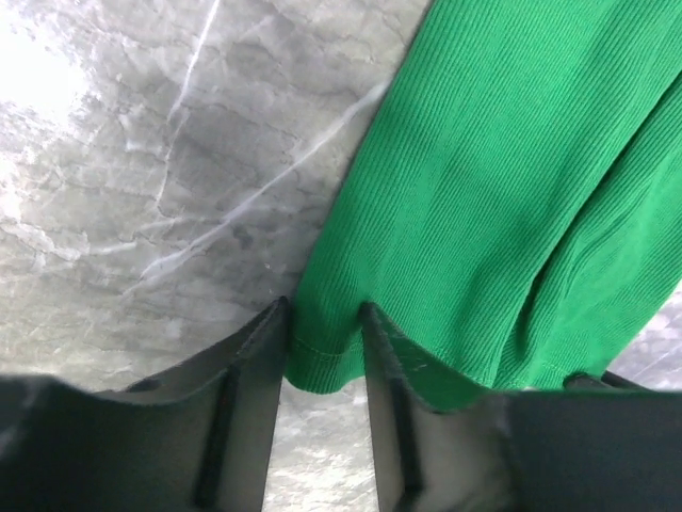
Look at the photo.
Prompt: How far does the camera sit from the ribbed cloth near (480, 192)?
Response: 14.2 centimetres

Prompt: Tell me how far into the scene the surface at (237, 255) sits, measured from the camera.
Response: 13.4 centimetres

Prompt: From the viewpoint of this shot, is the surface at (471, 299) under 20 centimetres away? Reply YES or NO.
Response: YES

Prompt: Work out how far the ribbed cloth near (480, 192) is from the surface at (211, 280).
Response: 9.5 centimetres

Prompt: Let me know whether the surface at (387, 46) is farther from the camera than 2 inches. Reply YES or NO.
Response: YES

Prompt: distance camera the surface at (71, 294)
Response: 12.2 centimetres

